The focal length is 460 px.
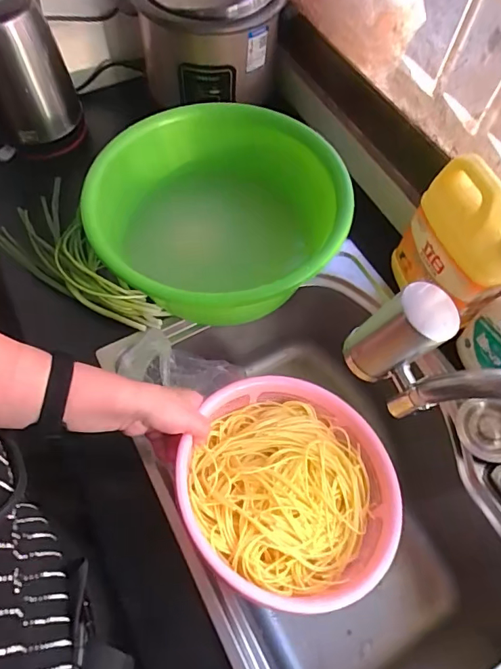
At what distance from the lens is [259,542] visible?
49.5 centimetres

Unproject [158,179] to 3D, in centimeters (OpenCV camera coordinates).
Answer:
(-14.3, -24.1, 71.6)

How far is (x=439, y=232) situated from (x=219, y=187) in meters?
0.337

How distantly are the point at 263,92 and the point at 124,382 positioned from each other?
566 mm

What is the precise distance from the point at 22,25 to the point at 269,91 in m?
0.373

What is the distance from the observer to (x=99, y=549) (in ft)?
1.831

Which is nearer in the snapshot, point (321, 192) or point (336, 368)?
point (321, 192)

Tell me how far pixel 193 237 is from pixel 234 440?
1.151 ft

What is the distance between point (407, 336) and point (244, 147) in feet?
1.368

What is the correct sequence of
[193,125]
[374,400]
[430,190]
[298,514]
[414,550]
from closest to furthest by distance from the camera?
[298,514] < [430,190] < [193,125] < [414,550] < [374,400]

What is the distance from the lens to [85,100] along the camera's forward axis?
2.920ft

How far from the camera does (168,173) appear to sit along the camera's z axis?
709 mm

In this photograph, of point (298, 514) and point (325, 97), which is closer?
point (298, 514)

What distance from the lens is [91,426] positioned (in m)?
0.471

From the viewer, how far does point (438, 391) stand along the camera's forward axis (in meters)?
0.403

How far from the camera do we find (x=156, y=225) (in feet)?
2.438

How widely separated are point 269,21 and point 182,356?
1.670 ft

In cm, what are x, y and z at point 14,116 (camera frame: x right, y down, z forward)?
(-36.5, -33.8, 70.5)

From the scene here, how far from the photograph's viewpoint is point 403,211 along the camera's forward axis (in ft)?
2.543

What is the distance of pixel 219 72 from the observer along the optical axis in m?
0.713

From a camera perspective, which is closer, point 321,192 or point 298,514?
point 298,514

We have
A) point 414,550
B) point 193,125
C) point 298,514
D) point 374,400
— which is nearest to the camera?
point 298,514

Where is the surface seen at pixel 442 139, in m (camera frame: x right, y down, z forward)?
(0.263, -0.267, 0.631)
